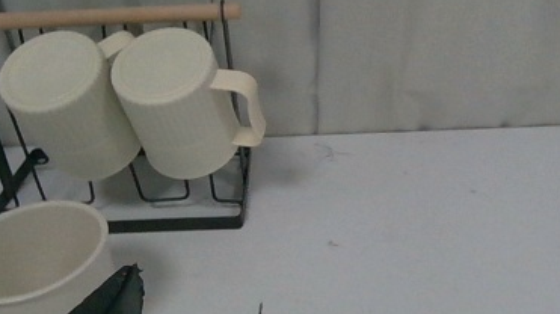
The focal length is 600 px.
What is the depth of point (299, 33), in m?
0.573
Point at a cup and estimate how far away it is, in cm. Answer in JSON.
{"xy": [36, 258], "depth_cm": 41.9}
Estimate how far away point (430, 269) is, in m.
0.474
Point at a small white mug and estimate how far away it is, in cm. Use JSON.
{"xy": [53, 80], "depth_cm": 42.4}
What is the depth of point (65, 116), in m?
0.424
